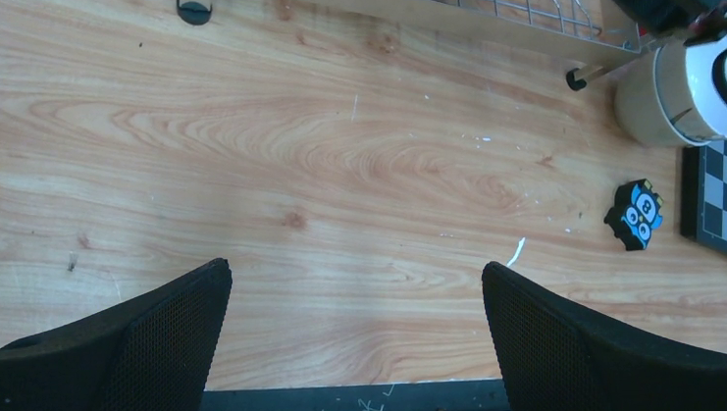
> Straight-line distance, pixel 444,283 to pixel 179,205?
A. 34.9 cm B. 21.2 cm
B
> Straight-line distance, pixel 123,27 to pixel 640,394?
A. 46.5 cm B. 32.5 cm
B
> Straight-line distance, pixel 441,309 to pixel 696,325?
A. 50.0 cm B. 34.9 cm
B
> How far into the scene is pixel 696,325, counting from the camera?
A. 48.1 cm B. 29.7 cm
A
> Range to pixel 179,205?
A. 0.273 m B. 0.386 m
A
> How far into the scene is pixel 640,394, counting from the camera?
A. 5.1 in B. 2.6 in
B
